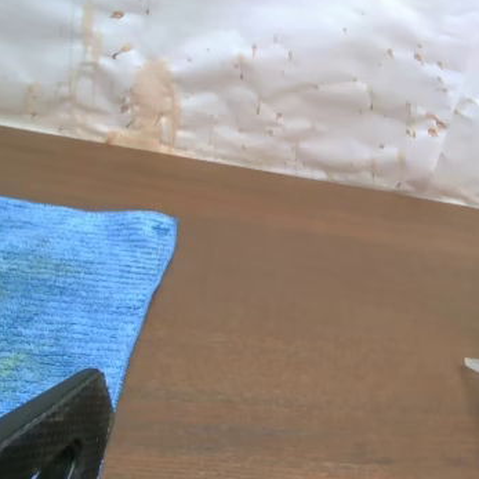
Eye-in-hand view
- What's the camera's distance to the blue cloth near (10,280), in millimetres?
- 337 millimetres
- Relative to where the hand is now, is the blue cloth near (10,280) left or right?
- Left
